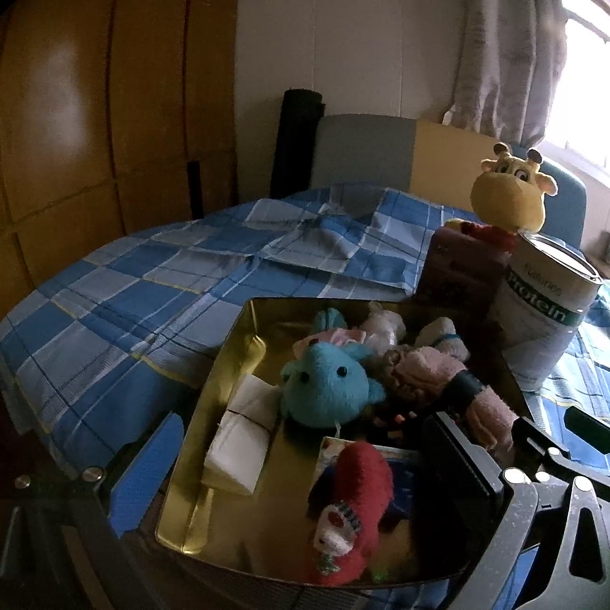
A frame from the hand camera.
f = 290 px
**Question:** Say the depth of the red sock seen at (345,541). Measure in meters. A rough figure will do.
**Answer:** around 0.13 m

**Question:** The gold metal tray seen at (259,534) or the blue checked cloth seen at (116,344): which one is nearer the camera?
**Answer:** the gold metal tray

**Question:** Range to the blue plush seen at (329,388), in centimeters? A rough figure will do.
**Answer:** around 22 cm

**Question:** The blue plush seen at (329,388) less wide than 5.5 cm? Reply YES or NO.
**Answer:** NO

